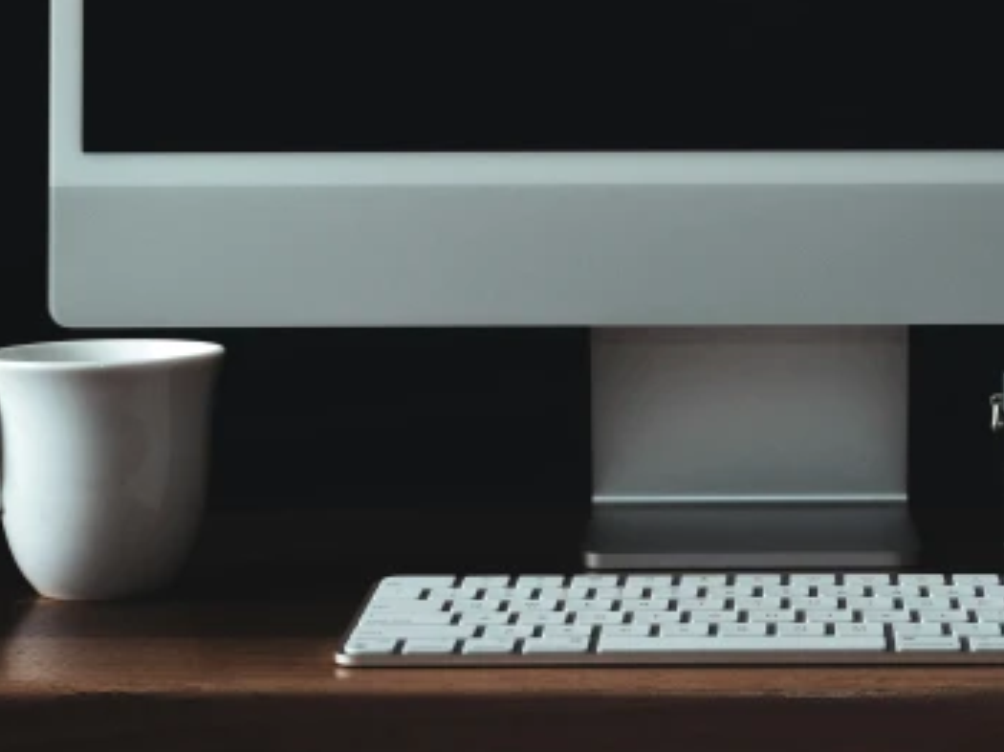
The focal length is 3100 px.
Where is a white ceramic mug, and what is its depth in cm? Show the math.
Pixel: (93, 457)
Edge pixels: (76, 340), (116, 598)
Apparent span = sqrt((116 - 76)^2 + (598 - 340)^2) = 261 px
Actual span ≈ 9.5 cm
Distance = focal length * actual span / apparent span = 3100 * 9.5 / 261 = 112.8 cm
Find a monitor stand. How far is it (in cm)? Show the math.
Pixel: (750, 449)
Edge pixels: (595, 452), (905, 446)
Apparent span = sqrt((905 - 595)^2 + (452 - 446)^2) = 310 px
Actual span ≈ 12.4 cm
Distance = focal length * actual span / apparent span = 3100 * 12.4 / 310 = 124.0 cm
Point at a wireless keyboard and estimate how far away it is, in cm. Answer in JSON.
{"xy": [775, 618], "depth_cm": 104.0}
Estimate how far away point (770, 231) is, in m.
1.198
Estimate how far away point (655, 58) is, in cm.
120.4
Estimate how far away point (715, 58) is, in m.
1.206
